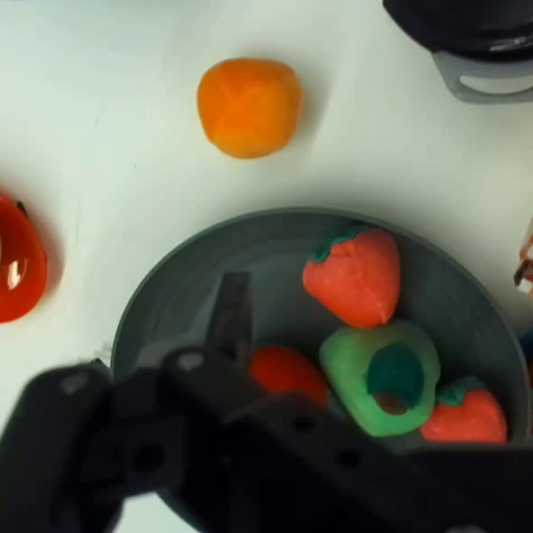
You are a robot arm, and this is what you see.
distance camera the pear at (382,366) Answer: 33.4 cm
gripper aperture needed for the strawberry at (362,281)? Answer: 4.8 cm
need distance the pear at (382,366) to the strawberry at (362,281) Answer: 4.4 cm
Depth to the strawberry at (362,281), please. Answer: 34.7 cm
